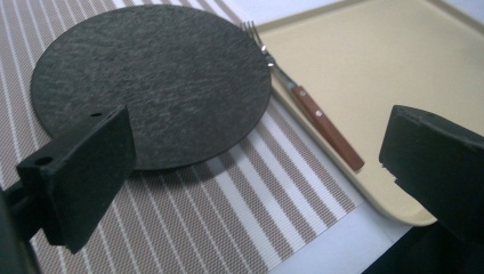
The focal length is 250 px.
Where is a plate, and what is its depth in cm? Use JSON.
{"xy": [152, 83], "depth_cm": 23.8}
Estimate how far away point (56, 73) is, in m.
0.218
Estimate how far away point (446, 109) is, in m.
0.285
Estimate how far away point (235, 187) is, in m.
0.201
